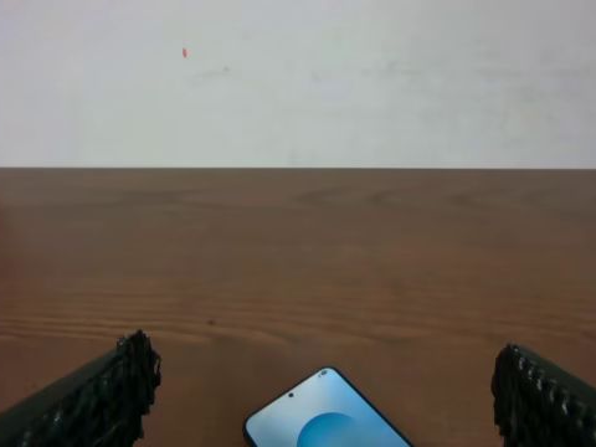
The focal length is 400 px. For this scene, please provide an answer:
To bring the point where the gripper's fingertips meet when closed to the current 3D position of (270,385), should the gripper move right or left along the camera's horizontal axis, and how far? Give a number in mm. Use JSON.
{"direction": "left", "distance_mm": 25}

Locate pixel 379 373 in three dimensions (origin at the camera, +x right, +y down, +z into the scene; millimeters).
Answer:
(61, 111, 295)

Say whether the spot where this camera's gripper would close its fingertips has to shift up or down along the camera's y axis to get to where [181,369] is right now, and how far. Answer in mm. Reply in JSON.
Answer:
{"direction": "down", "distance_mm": 76}

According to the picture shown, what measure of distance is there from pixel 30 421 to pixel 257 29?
21.46 inches

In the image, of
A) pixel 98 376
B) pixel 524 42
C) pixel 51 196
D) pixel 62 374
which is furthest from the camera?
pixel 51 196

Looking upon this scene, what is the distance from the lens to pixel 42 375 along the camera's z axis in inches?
12.19

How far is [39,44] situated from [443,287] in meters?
0.600

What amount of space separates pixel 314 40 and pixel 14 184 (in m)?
0.477

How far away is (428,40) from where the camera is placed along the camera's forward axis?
518 millimetres

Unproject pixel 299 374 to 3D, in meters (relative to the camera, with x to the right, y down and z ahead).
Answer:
(0.002, 0.111, 0.298)

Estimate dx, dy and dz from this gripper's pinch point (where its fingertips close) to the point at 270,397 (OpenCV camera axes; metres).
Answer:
(-0.025, 0.088, 0.187)

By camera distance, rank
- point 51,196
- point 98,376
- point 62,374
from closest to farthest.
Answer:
point 98,376 < point 62,374 < point 51,196

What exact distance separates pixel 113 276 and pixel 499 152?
1.776 feet

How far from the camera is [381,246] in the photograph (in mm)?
435

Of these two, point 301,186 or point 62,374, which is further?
point 301,186

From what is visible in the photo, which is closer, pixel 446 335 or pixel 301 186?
pixel 446 335

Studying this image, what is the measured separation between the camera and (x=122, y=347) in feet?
0.296

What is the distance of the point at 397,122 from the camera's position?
22.67 inches

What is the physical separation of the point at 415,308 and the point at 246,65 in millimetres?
393

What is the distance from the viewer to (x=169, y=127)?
60.5 centimetres

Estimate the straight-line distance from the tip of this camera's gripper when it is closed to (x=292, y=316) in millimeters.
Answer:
260

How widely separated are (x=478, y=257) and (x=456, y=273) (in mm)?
41

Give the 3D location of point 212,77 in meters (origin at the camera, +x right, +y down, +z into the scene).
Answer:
(-0.116, -0.201, 0.565)

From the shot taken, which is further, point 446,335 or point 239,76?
point 239,76

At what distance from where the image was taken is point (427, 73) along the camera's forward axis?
0.539 m

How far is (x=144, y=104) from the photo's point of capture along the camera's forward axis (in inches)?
23.25

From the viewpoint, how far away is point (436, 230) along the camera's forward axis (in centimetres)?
45.8
